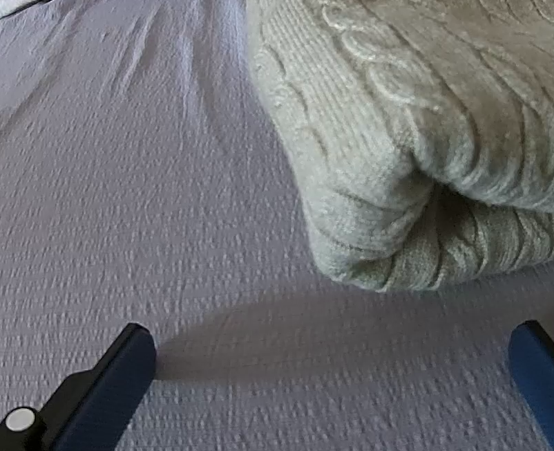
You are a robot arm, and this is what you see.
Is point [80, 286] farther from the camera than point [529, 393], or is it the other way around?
point [80, 286]
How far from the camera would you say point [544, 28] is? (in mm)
112mm
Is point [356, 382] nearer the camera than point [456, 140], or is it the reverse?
point [456, 140]
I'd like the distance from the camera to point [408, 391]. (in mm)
103mm
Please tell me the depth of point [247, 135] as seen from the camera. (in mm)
166mm
